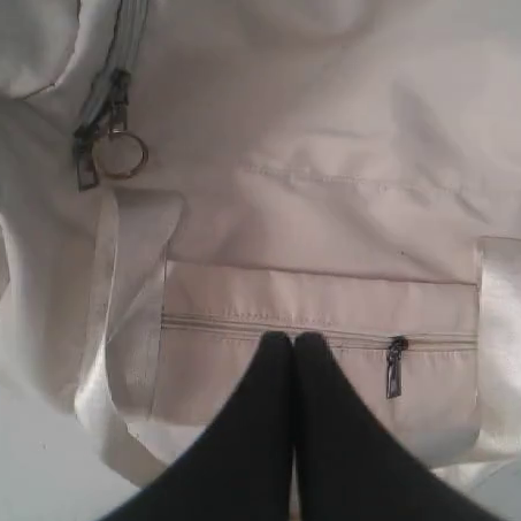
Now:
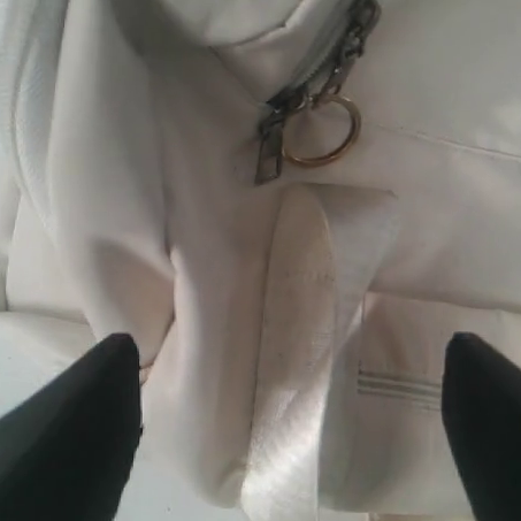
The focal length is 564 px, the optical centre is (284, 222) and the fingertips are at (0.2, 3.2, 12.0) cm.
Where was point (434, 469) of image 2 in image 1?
[223, 382]
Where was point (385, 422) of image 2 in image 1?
[183, 345]
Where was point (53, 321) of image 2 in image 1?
out of view
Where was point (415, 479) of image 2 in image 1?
[209, 385]
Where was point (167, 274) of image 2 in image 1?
out of view
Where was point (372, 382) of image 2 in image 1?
[173, 321]
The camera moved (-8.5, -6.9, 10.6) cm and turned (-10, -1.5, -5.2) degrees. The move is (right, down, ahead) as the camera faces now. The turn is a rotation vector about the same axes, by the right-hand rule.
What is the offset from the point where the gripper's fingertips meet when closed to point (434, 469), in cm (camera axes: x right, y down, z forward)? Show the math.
Same point in image 1: (223, 382)
Lens distortion: small
Corrected for the turn = (223, 382) rotated by (10, 1.5, 5.2) degrees = (230, 274)
Disparity in x = 230 − 434 = -204 px
Pixels from centre = 230 − 284 = -54 px
Depth = (focal length × move right − pixels from centre × move ahead) ÷ disparity = (564 × (-8.5) − (-54) × 10.6) ÷ (-204) = (-4794 − (-572.4)) ÷ (-204) = -4221.6 ÷ (-204) = 20.7 cm
Right of the camera = (x − centre x) × depth ÷ focal length = (434 − 284) × 20.7 ÷ 564 = 5.5 cm
Down from the camera = (y − centre y) × depth ÷ focal length = (469 − 222) × 20.7 ÷ 564 = 9.1 cm
From the fingertips = (right, down, depth) − fingertips = (5.5, 9.1, 20.7) − (0.2, 3.2, 12.0) = (5.3, 5.9, 8.7) cm
Between the fingers? no
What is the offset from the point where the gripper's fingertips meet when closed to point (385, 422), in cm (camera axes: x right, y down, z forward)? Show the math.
Same point in image 1: (183, 345)
Lens distortion: small
Corrected for the turn = (183, 345) rotated by (10, 1.5, 5.2) degrees = (194, 236)
Disparity in x = 194 − 385 = -191 px
Pixels from centre = 194 − 284 = -90 px
Depth = (focal length × move right − pixels from centre × move ahead) ÷ disparity = (564 × (-8.5) − (-90) × 10.6) ÷ (-191) = (-4794 − (-954)) ÷ (-191) = -3840 ÷ (-191) = 20.1 cm
Right of the camera = (x − centre x) × depth ÷ focal length = (385 − 284) × 20.1 ÷ 564 = 3.6 cm
Down from the camera = (y − centre y) × depth ÷ focal length = (422 − 222) × 20.1 ÷ 564 = 7.1 cm
From the fingertips = (right, down, depth) − fingertips = (3.6, 7.1, 20.1) − (0.2, 3.2, 12.0) = (3.4, 3.9, 8.1) cm
Between the fingers? no
